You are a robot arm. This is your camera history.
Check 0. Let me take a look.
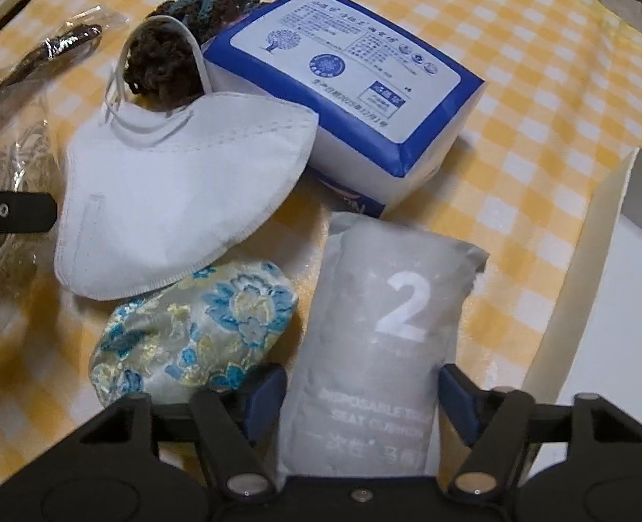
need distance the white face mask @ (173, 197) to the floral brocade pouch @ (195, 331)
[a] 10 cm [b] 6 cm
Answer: b
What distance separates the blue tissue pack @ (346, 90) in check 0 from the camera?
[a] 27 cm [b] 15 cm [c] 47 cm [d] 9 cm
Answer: b
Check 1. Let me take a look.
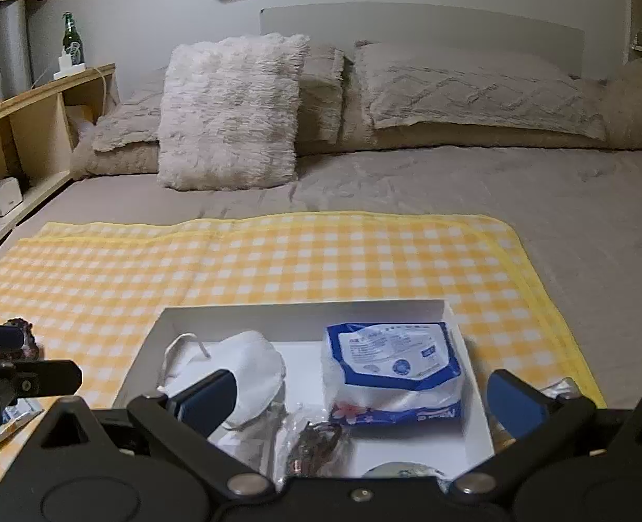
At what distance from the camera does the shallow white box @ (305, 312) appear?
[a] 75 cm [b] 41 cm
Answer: b
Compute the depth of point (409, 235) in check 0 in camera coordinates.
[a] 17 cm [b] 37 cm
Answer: a
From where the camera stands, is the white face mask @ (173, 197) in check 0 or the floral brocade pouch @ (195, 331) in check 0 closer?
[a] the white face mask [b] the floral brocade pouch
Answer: b
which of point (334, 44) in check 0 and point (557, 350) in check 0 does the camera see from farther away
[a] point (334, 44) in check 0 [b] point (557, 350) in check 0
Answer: a
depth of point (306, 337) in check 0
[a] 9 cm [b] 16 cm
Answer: b
